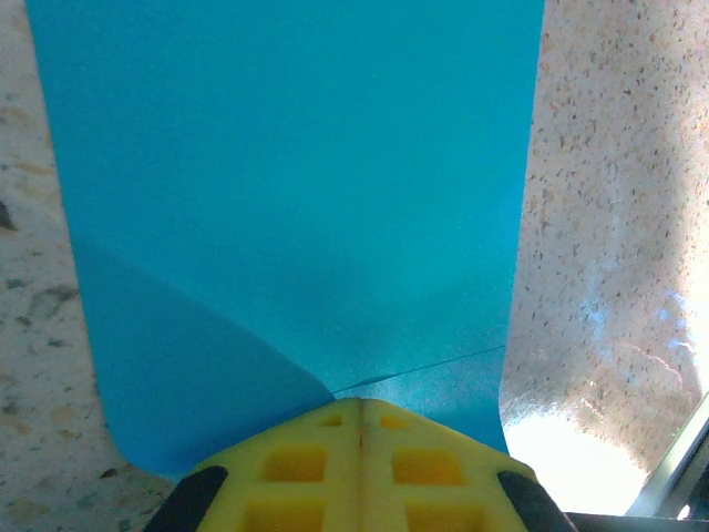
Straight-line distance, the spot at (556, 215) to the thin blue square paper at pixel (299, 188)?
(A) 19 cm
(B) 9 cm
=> B
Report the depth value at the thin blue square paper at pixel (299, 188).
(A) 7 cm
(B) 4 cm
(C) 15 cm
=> A
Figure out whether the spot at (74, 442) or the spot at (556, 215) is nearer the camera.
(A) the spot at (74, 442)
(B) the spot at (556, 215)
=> A
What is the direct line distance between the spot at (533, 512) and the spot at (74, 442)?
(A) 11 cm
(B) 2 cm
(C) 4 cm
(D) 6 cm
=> D
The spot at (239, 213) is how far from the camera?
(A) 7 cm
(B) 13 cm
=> A
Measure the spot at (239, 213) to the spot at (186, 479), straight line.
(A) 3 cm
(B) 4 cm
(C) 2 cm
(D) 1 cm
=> B
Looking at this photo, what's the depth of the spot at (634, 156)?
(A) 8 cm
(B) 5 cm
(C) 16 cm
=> C
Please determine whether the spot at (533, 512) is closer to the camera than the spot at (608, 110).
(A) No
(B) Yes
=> B
